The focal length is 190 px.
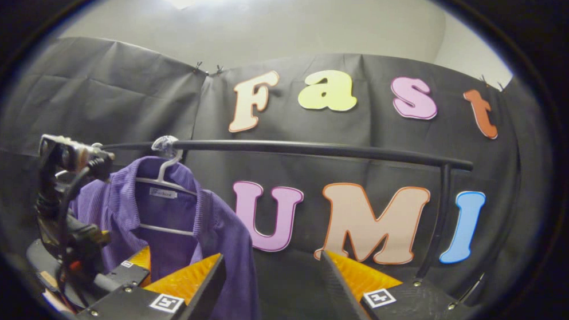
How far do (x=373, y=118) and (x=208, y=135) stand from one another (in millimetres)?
735

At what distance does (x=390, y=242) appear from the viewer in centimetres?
45.2

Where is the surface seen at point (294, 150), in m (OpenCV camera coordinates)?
(0.014, -0.015, 0.239)

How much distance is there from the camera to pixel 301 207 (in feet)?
1.953

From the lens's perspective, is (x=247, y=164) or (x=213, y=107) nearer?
(x=247, y=164)

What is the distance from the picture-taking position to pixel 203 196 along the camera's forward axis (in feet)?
0.914

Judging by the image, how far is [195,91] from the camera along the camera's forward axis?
927mm

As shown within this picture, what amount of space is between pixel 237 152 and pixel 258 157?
0.115m

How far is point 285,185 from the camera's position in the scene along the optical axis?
0.643m

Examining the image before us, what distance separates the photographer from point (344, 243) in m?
0.509

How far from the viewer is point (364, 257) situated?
0.470m

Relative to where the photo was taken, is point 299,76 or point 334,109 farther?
point 299,76

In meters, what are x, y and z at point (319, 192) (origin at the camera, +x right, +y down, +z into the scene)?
(0.117, 0.118, 0.588)

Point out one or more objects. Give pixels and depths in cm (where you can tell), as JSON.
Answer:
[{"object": "black upright post", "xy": [439, 221]}, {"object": "rail", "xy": [332, 150], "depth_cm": 22.8}, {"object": "shirt", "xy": [223, 237], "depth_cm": 31.4}]

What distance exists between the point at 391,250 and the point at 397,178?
26.2cm

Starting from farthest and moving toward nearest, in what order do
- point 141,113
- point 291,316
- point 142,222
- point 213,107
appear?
point 213,107 > point 141,113 > point 291,316 > point 142,222

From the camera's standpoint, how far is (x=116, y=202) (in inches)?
7.84

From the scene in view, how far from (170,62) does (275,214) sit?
1.109m
